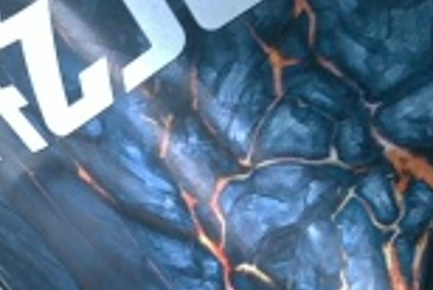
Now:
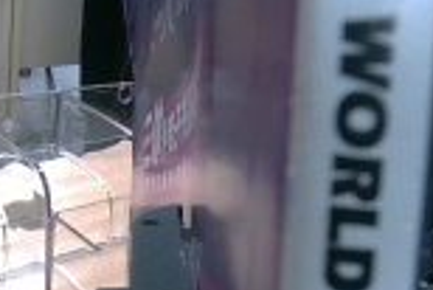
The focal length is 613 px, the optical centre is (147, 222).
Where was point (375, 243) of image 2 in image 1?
moved
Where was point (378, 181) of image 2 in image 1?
moved
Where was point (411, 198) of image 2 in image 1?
moved
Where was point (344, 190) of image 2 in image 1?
moved
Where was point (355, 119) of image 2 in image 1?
moved
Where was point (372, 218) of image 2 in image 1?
moved
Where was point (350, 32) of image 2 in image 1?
moved
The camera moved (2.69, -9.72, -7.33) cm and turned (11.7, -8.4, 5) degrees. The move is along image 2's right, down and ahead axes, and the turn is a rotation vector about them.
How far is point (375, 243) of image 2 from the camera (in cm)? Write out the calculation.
Same point in image 1: it moved, so can't triangulate
Depth by eye: about 4.6 cm
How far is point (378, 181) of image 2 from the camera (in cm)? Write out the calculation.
Same point in image 1: it moved, so can't triangulate
Depth by eye: about 4.5 cm
